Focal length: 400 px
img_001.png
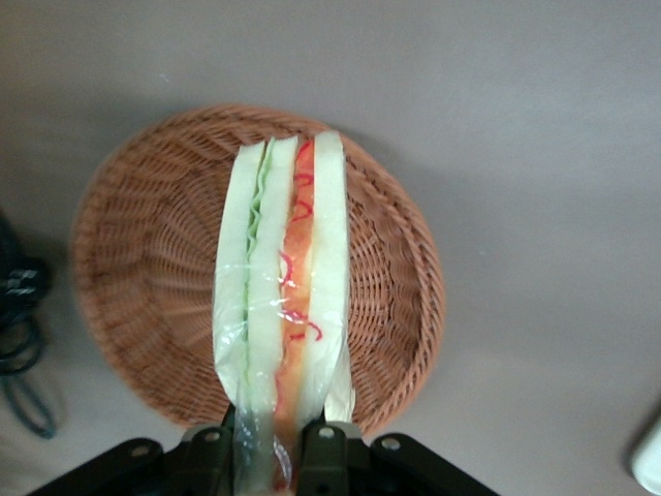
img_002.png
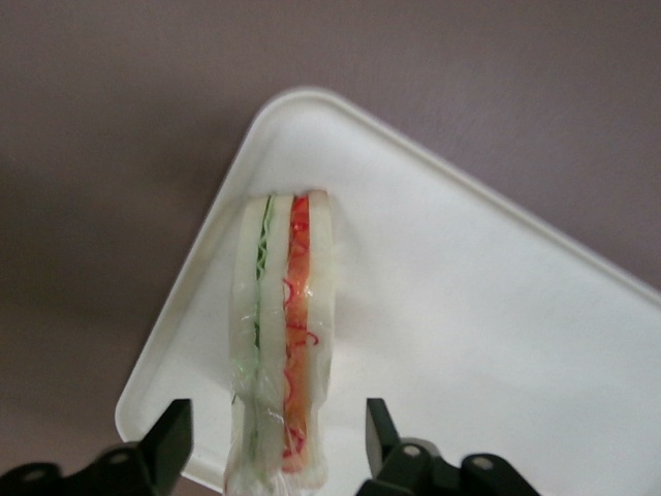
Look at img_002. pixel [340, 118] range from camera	22.1 centimetres
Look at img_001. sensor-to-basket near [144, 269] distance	34.9 centimetres
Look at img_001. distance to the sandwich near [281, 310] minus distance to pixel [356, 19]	-14.7 centimetres
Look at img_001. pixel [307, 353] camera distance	12.5 centimetres
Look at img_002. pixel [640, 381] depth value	26.0 centimetres
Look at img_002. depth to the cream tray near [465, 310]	24.9 centimetres
